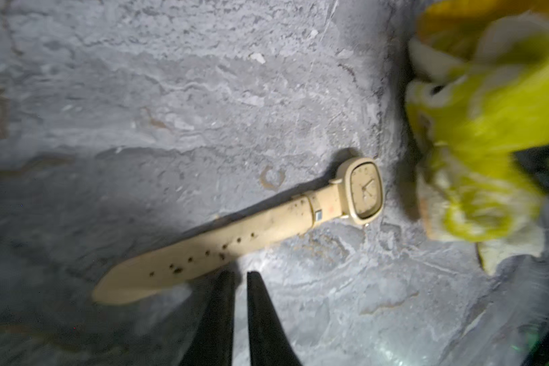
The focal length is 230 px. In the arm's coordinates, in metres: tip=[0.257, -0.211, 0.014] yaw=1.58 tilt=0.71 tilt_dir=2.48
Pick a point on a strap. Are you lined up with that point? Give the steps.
Strap: pixel (204, 256)
Spot straight below the gripper: (235, 277)
Offset right in the image ~ -0.015 m
Offset up in the image ~ 0.012 m
Image right, in the arm's axes = (cos(yaw), sin(yaw)) = (cos(1.58), sin(1.58)) = (-0.009, 1.000)
Image up, in the arm's axes = (-sin(yaw), cos(yaw)) = (-1.000, -0.009)
Move = offset right * image right + offset up * image up = -0.015 * (-0.009, 1.000) + 0.012 * (-1.000, -0.009) = (-0.012, -0.015) m
Goal = tip + move = (0.257, -0.211) + (-0.012, -0.015) = (0.245, -0.226) m
Length of the move = sqrt((-0.012)**2 + (-0.015)**2) = 0.019 m
Lined up (within 0.02 m)? 0.019 < 0.02, so yes
